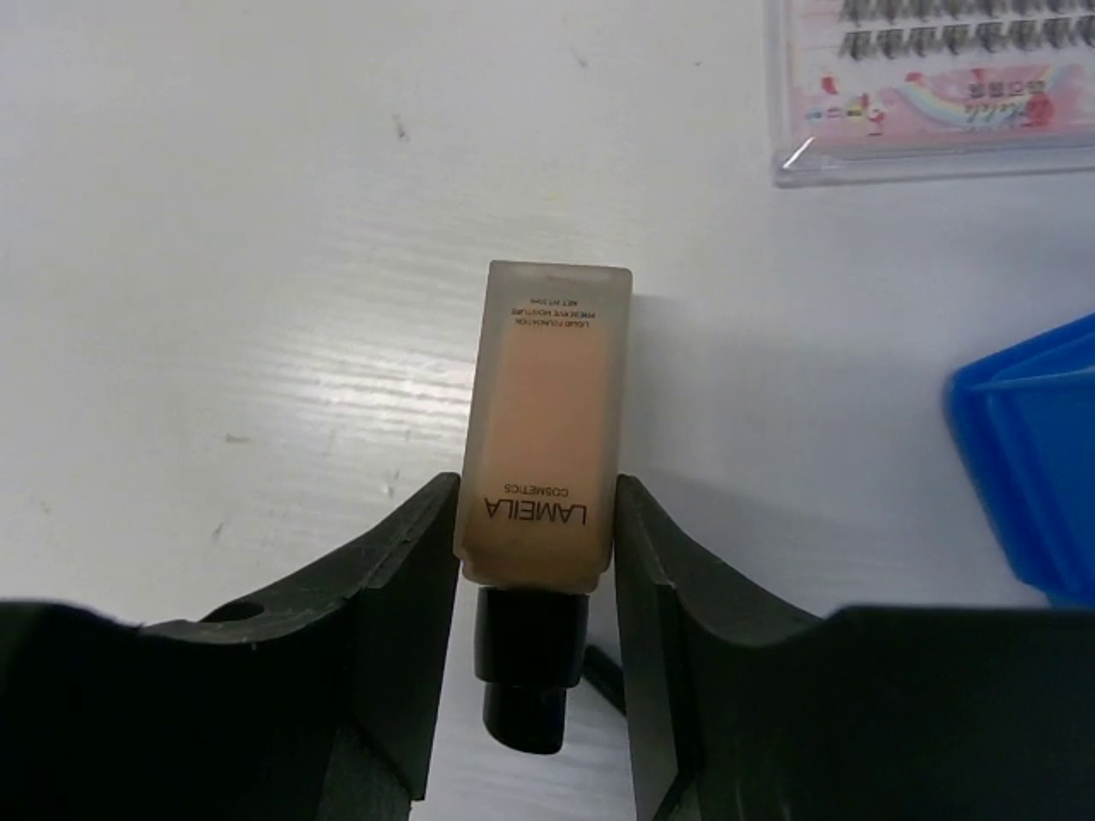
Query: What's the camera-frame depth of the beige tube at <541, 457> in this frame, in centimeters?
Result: Depth: 13.5 cm.
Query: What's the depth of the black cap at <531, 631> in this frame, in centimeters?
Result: Depth: 13.6 cm.
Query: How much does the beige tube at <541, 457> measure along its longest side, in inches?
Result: About 2.7 in, I think.
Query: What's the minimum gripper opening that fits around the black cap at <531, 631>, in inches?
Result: I'd estimate 0.8 in.
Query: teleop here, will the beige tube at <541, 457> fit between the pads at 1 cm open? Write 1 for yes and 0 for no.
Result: 0
